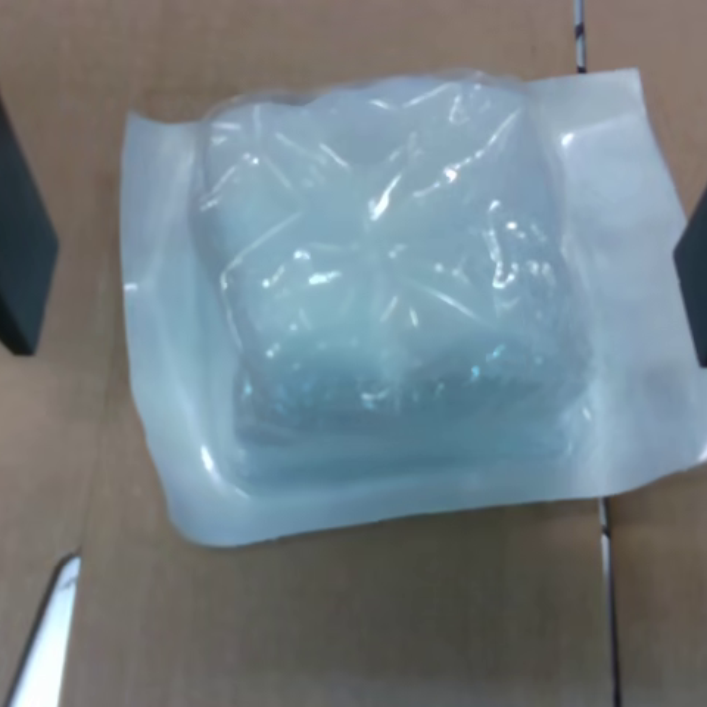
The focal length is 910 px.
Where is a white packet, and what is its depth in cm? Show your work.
Position in the image: (556, 383)
Endpoints: (404, 79), (462, 506)
Size in the image = √((462 - 404)² + (506 - 79)²) = 431 px
Actual size ≈ 6.3 cm
Distance = focal length × actual size / size in the image = 910 × 6.3 / 431 = 13.3 cm
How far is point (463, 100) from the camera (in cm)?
13.4
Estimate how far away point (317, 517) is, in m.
0.13
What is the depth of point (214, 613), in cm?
12.6
